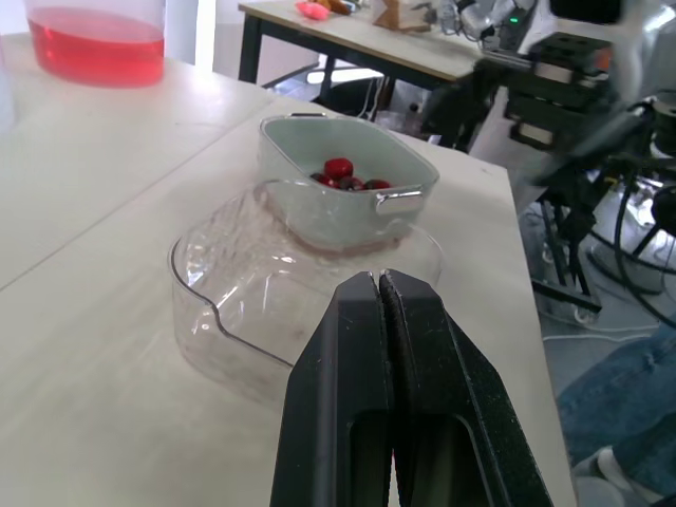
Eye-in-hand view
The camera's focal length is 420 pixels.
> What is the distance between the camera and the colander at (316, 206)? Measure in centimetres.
Roughly 32.5 centimetres.
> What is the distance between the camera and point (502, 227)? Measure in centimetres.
Roughly 50.9 centimetres.
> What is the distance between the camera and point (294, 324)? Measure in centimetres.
Roughly 30.3 centimetres.
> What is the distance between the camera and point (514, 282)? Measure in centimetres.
Roughly 41.7 centimetres.
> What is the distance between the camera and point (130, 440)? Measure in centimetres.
Roughly 21.8 centimetres.
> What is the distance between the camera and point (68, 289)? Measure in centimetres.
Roughly 28.4 centimetres.
